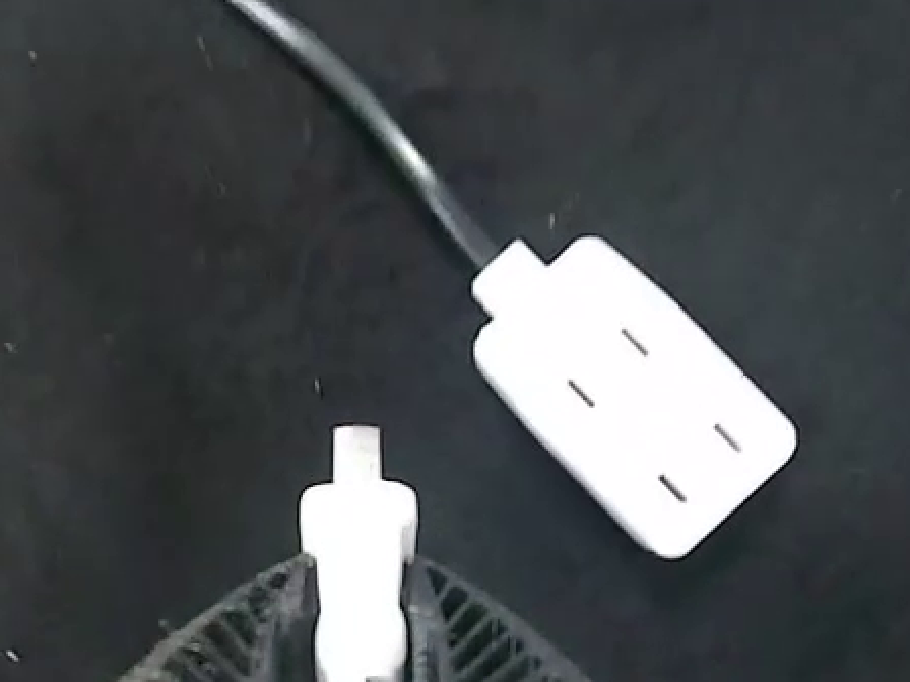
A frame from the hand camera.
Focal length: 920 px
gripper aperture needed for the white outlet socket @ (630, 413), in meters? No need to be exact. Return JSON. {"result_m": 0.03}
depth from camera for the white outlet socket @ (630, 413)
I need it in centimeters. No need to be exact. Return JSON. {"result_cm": 14}
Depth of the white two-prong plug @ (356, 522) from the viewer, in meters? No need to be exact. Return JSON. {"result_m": 0.13}
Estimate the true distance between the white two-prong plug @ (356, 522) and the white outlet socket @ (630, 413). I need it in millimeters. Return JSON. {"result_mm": 48}
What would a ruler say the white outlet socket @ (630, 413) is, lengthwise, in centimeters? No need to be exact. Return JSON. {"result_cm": 6}
